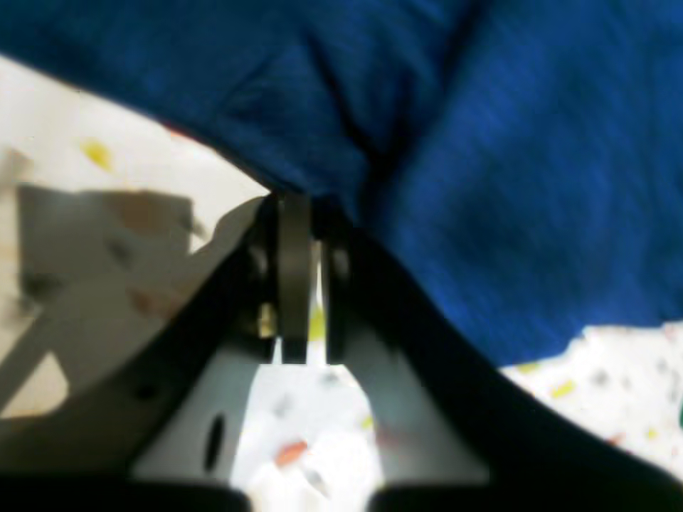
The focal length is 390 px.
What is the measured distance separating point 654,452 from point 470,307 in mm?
169

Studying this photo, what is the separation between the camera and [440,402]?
0.056 meters

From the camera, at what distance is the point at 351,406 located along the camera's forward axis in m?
0.143

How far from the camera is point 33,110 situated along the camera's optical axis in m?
0.086

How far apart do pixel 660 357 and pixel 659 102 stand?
12.0 cm

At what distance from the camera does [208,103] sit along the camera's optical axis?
9.9 cm

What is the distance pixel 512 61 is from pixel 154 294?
5.04 inches

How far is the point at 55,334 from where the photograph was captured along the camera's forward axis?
10.0cm

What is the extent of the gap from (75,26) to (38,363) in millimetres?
87

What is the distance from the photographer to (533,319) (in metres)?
0.154

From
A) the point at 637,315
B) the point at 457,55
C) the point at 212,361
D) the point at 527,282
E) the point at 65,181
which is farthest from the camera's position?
the point at 637,315

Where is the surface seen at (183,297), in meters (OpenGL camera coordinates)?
(-0.046, -0.012, -0.110)

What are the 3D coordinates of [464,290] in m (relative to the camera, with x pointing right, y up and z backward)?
(0.042, -0.012, -0.140)

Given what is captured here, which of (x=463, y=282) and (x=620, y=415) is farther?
(x=620, y=415)

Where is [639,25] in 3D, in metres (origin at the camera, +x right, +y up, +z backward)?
(0.103, 0.080, -0.143)

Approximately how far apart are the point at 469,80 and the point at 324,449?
13.4cm

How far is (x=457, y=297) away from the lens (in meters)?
0.139

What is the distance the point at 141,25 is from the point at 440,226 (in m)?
0.100

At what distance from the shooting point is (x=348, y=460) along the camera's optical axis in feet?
0.488

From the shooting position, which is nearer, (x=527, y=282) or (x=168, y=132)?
(x=168, y=132)

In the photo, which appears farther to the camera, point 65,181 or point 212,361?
point 65,181

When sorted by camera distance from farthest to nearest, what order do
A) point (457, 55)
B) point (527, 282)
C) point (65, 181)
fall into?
point (527, 282)
point (457, 55)
point (65, 181)

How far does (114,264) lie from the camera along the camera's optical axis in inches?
3.99
